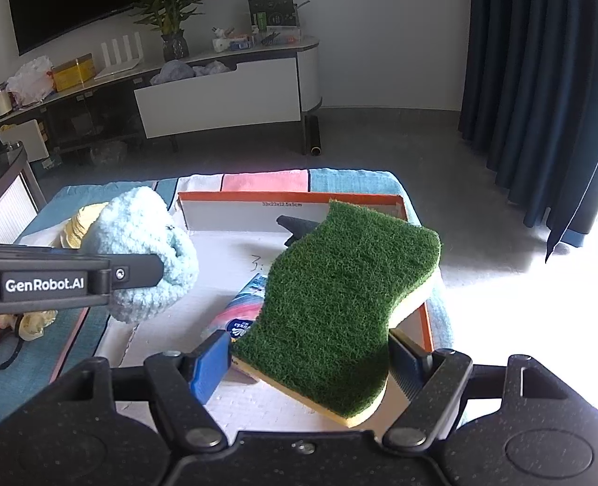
- If I'm looking through this camera, how far away is pixel column 444, row 87? Use millimetres. Answer in a sentence.
- Pixel column 444, row 87 appears at a camera distance of 1429mm.
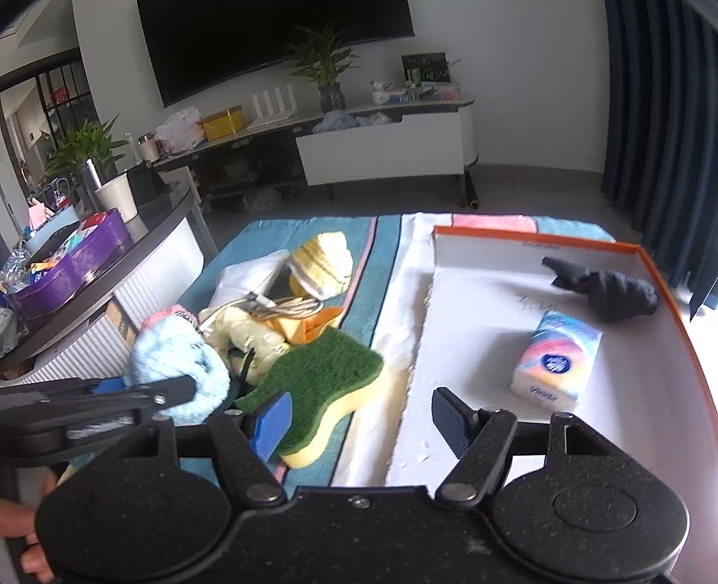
- If I'm looking through this camera, how far away is pixel column 374, row 388? Use millimetres. Answer in a sentence.
- Pixel column 374, row 388 appears at a camera distance of 232mm.
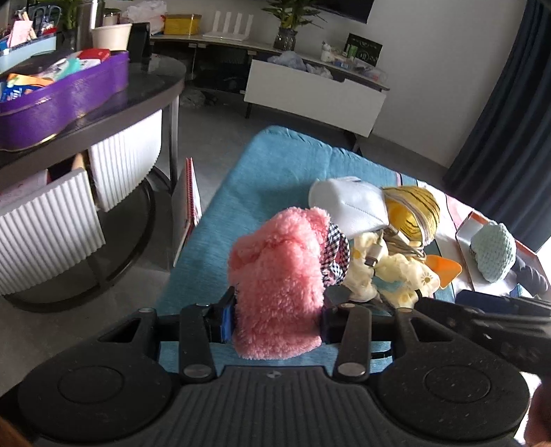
- If I'm looking through this camera, how far away is pixel column 149, row 211? Use millimetres. Answer in a sentence.
- Pixel column 149, row 211 appears at a camera distance of 631mm.
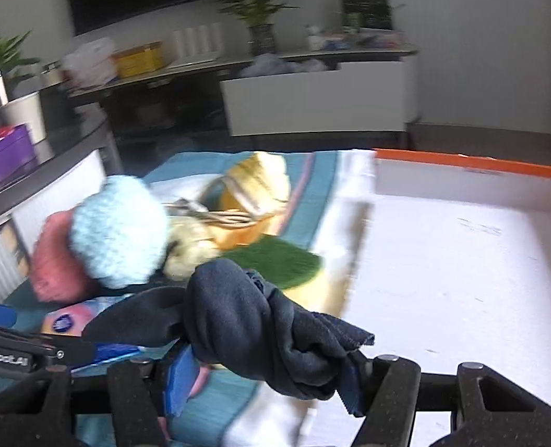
- If I'm looking through this camera, how far away is pixel column 131, row 14? Use millimetres. Answer in a sentence.
- Pixel column 131, row 14 appears at a camera distance of 1539mm.
